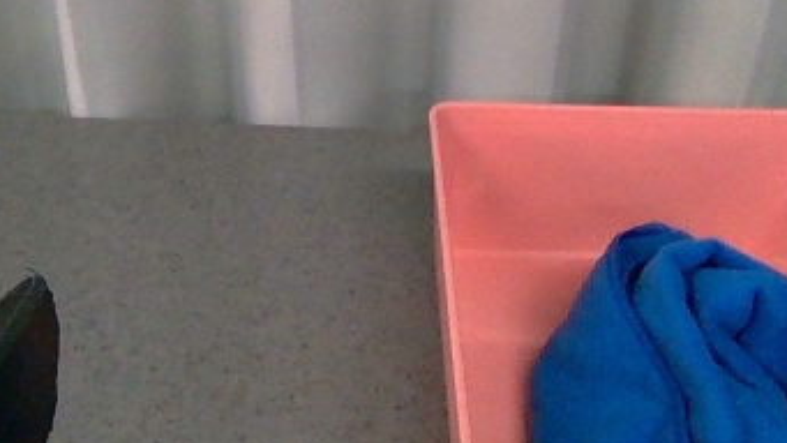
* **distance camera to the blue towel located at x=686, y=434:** 36.7 centimeters
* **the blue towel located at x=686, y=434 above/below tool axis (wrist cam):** down 23.1 centimeters
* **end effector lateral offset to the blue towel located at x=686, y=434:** right 12.7 centimeters
